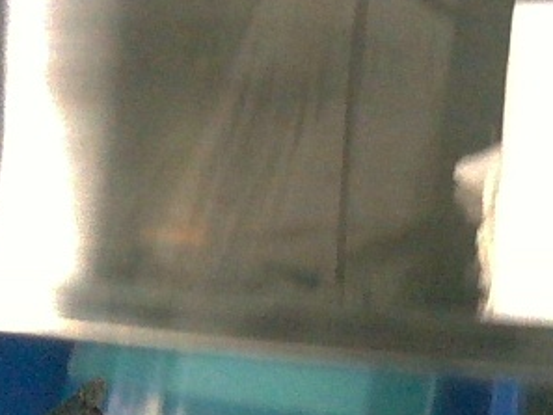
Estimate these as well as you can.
> From the camera, how far is point (293, 214)? [centimeters] Round it.
About 32 cm
> From the camera, how far is point (250, 237)? [centimeters] Round it.
About 32 cm
> From the camera, how far is point (239, 174)? [centimeters] Round it.
About 35 cm
> From the camera, how far is point (516, 77)? [centimeters] Round it.
About 33 cm
